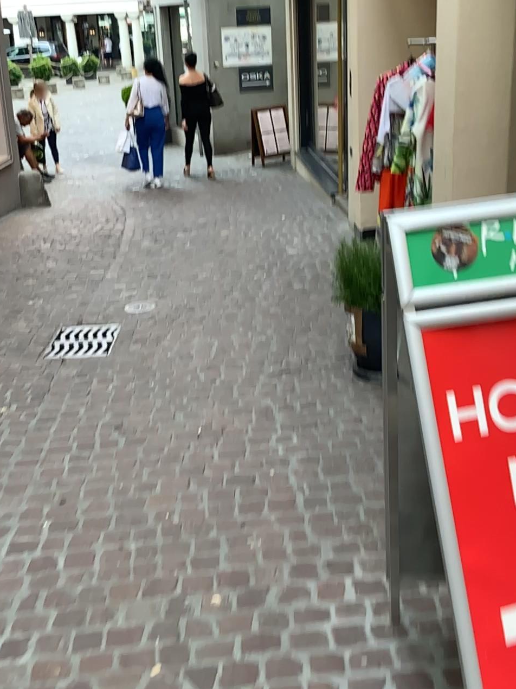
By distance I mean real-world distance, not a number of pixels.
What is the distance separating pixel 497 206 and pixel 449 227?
0.11 meters

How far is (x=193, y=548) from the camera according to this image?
9.05 feet

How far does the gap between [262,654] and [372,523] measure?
2.35 ft

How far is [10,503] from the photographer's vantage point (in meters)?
3.12

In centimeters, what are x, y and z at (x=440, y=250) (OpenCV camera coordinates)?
(37, -19, 173)

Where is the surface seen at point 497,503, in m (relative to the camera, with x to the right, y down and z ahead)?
(0.48, 0.32, 1.77)

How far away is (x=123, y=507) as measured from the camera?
3.03 metres

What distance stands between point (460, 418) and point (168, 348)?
303 centimetres

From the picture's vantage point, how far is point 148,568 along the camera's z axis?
2.67 metres

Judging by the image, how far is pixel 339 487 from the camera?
3.08 meters

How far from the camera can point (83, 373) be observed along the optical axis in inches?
171

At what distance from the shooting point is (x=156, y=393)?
13.2 ft

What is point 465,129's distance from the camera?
12.0 ft

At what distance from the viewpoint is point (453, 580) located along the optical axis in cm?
172

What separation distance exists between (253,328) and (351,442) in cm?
159

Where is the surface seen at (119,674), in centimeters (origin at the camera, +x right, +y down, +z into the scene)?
(-35, 83, 223)
